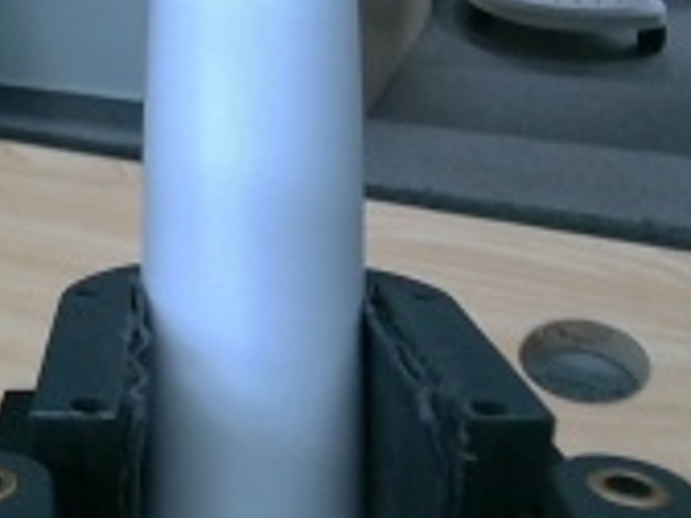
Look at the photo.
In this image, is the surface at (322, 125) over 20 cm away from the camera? Nope
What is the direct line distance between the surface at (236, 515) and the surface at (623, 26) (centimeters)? Going straight from the surface at (236, 515) to the surface at (623, 26) covers 177.4 cm.
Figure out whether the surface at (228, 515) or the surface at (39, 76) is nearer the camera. Between the surface at (39, 76) and the surface at (228, 515), the one closer to the camera is the surface at (228, 515).
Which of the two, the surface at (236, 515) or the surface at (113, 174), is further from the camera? When the surface at (236, 515) and the surface at (113, 174) are compared by camera distance, the farther is the surface at (113, 174).
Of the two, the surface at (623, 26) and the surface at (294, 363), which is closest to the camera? Looking at the surface at (623, 26) and the surface at (294, 363), the camera sits closer to the surface at (294, 363).
